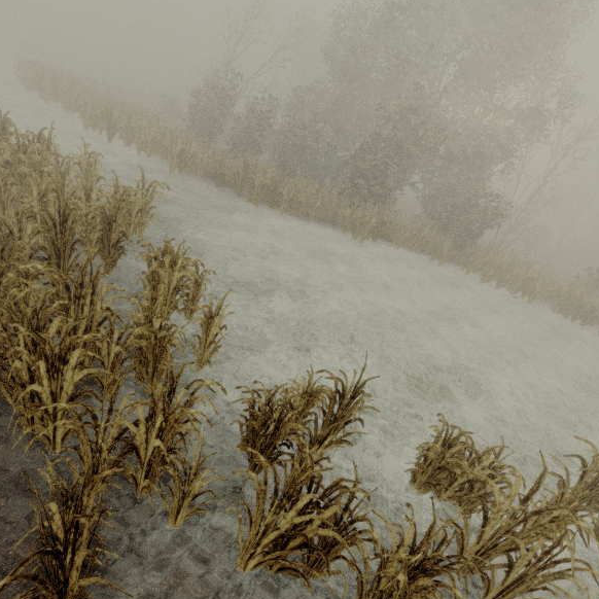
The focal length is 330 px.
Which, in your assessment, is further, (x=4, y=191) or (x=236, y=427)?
(x=4, y=191)

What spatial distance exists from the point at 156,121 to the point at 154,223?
14.8m

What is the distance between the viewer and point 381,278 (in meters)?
13.8

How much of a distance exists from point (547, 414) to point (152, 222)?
1255cm

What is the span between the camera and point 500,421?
761 cm

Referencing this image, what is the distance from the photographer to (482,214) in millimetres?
20527

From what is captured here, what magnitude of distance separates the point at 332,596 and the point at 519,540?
2.07 meters

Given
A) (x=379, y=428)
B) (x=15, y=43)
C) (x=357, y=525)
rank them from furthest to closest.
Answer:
(x=15, y=43) > (x=379, y=428) > (x=357, y=525)

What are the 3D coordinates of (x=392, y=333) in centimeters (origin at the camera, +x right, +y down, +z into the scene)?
(271, 101, 964)

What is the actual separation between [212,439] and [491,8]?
88.2ft

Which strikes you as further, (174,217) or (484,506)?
(174,217)

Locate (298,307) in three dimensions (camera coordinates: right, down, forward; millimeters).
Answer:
(-21, 219, 9055)

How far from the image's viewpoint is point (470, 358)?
10007mm

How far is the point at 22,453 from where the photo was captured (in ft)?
11.8

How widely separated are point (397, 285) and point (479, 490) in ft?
31.9

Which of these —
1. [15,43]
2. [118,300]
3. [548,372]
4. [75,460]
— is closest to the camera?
[75,460]

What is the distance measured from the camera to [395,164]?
18687mm

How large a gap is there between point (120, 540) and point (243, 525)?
129 centimetres

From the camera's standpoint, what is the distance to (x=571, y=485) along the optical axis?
6481 millimetres

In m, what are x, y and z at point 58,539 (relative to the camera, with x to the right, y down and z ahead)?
(-2.00, 1.99, 2.63)

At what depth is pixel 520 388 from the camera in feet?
30.8

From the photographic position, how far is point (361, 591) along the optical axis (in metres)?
3.24

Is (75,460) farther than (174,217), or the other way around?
(174,217)
